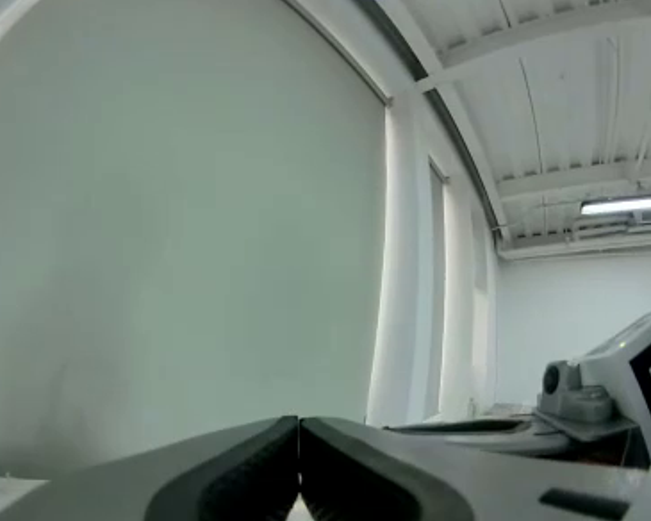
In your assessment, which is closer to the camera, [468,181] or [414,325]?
[414,325]

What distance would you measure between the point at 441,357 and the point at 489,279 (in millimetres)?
1324

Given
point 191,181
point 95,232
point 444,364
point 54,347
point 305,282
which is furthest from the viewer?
point 444,364

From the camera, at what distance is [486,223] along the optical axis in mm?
2750

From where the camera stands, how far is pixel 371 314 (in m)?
1.154

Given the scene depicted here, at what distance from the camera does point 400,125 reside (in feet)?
5.027

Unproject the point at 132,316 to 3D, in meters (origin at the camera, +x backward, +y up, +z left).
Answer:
(-0.474, -0.111, 0.402)

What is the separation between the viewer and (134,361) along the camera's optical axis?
0.458 metres

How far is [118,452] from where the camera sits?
0.382 metres

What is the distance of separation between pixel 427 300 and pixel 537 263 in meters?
2.869

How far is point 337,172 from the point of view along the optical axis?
109.4cm

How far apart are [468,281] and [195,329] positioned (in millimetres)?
2009

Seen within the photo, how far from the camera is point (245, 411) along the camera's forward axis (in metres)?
0.636

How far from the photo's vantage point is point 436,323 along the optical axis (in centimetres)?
173.1

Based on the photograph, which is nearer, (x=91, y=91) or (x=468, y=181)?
(x=91, y=91)

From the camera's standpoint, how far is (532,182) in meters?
2.388

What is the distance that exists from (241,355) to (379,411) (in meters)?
0.740

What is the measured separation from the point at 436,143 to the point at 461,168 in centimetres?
43.6

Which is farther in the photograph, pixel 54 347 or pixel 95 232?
pixel 95 232

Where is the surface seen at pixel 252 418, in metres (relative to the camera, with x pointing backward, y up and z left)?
(-0.647, -0.435, 0.198)

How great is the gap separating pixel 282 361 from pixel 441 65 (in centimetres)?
190.0

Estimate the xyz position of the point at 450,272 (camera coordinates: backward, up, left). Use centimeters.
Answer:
(-206.1, -7.8, -99.3)

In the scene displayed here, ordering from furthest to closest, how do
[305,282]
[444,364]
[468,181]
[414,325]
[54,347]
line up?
[468,181] → [444,364] → [414,325] → [305,282] → [54,347]
